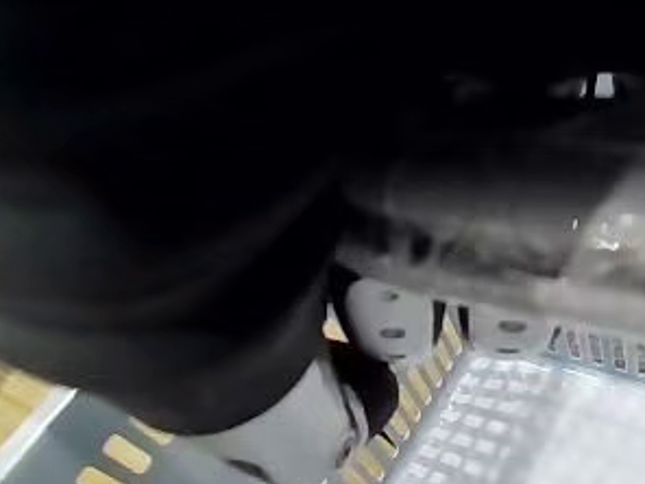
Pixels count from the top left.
**Which of the two, the spot at x=317, y=415 or the spot at x=606, y=297, is further from the camera? Reply in plain English.**
Of the spot at x=317, y=415 and the spot at x=606, y=297, the one with the larger depth is the spot at x=317, y=415.

**Which of the two, the spot at x=173, y=384 or the spot at x=591, y=363, is further from the camera? Reply in plain English.**
Of the spot at x=173, y=384 and the spot at x=591, y=363, the one with the larger depth is the spot at x=591, y=363.

**What is the direct line distance between the spot at x=589, y=179 and the spot at x=606, y=297 (mm)? Reply in plain English.**
The spot at x=589, y=179 and the spot at x=606, y=297 sit about 11mm from each other.

